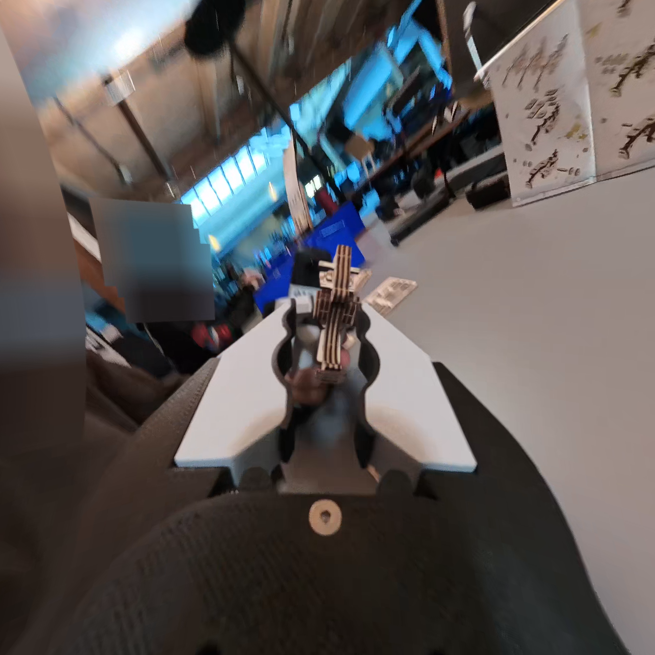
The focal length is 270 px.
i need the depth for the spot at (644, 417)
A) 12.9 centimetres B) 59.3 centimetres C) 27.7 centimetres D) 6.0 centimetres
A)
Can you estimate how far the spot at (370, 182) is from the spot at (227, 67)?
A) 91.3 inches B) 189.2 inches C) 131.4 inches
C)
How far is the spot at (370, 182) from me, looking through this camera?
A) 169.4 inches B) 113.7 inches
B)
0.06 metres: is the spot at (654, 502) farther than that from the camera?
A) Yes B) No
A)
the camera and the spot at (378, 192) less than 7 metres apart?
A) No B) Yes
B)
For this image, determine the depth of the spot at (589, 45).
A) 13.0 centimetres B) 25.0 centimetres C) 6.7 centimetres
B)
